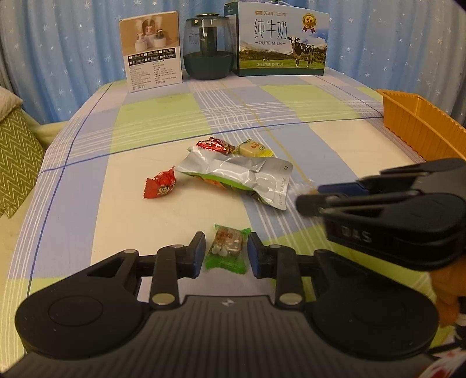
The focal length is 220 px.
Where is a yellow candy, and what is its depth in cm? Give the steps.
Pixel: (252, 148)
Endpoints: (238, 145), (274, 156)
Size in pixels = √((274 - 238)² + (156 - 145)²) = 38 px
Real size ≈ 4.3 cm
Distance from the camera = focal length × real size / size in pixels = 220 × 4.3 / 38 = 24.9 cm
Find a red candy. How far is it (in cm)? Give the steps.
Pixel: (160, 185)
Endpoints: (143, 191), (175, 178)
Size in pixels = √((175 - 143)² + (191 - 178)²) = 35 px
Real size ≈ 3.4 cm
Distance from the camera = focal length × real size / size in pixels = 220 × 3.4 / 35 = 21.4 cm
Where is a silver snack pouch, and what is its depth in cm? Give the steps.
Pixel: (242, 177)
Endpoints: (190, 150), (287, 187)
Size in pixels = √((287 - 190)² + (187 - 150)²) = 104 px
Real size ≈ 10.4 cm
Distance from the camera = focal length × real size / size in pixels = 220 × 10.4 / 104 = 22.0 cm
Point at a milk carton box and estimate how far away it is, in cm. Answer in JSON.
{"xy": [281, 44], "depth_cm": 46.1}
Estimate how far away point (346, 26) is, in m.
0.57
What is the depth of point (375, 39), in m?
0.57
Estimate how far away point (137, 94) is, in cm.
42.8
